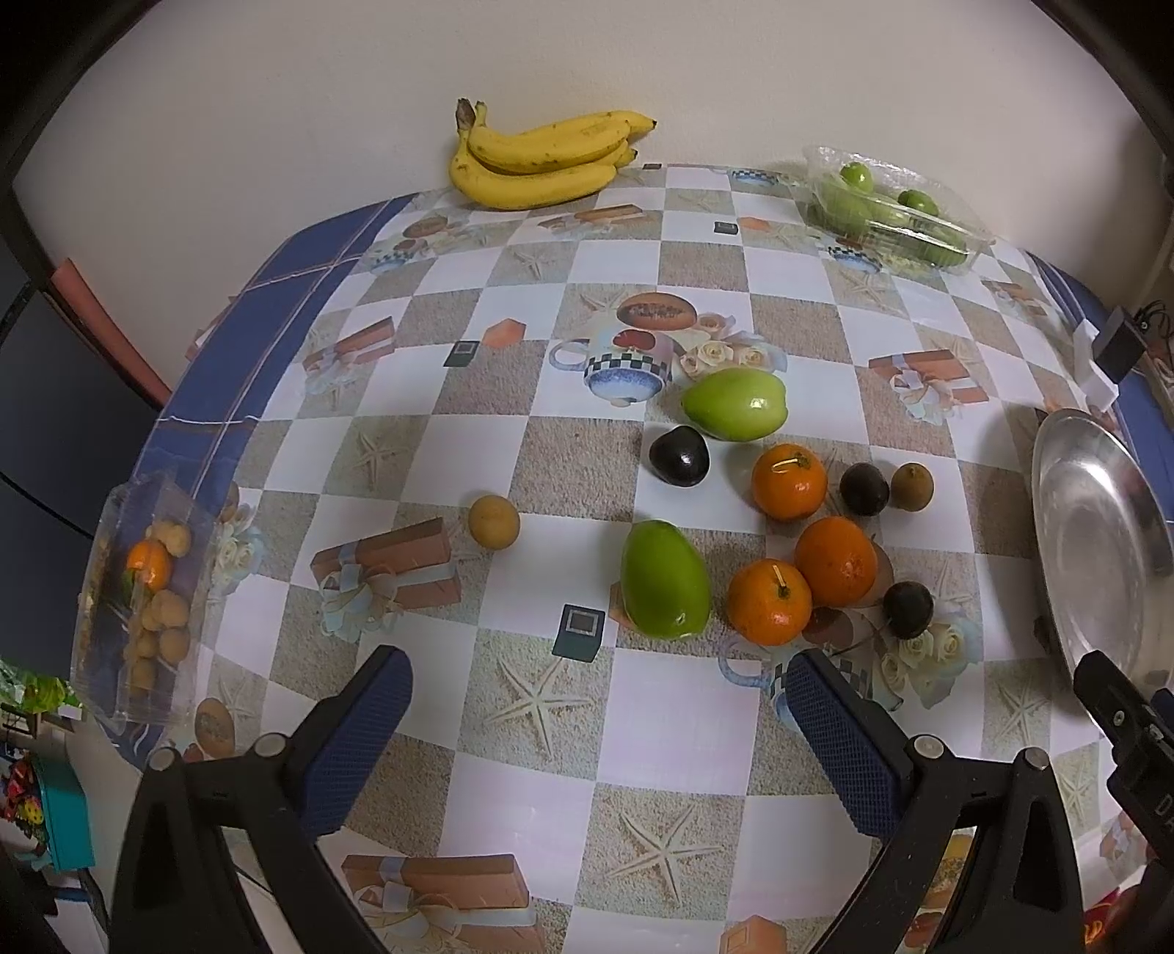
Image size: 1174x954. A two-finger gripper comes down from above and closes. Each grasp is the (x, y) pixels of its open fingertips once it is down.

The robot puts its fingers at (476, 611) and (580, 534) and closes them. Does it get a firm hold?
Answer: No

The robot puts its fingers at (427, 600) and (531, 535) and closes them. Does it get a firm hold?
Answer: No

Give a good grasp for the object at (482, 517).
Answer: [[462, 558], [536, 499]]

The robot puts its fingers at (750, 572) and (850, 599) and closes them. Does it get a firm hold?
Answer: No

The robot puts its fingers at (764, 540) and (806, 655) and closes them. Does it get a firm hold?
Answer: Yes

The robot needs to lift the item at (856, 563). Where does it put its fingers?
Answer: [[774, 540], [829, 634]]

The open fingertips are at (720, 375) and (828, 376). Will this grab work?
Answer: No

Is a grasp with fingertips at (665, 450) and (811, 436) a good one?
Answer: No

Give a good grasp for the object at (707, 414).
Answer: [[669, 422], [791, 414]]

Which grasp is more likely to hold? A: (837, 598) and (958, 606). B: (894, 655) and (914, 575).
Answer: B

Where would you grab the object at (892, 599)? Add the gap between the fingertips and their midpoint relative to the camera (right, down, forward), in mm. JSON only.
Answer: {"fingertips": [[885, 565], [918, 660]], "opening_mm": 50, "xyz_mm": [147, 46, 175]}

